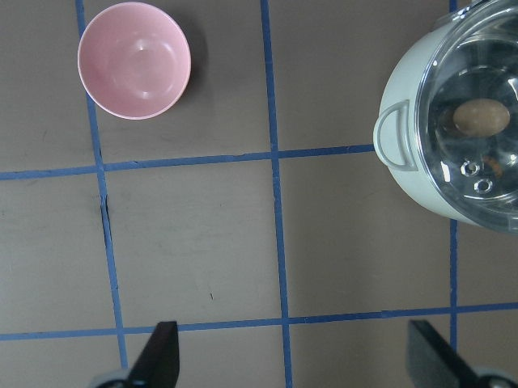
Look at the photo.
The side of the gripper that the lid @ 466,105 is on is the right.
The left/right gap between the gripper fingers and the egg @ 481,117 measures 24 cm right.
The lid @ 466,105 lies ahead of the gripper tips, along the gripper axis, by 29 cm.
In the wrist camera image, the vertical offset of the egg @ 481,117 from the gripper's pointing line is 12 cm up.
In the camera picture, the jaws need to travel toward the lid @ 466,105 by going up.
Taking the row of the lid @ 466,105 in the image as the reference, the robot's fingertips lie below it.
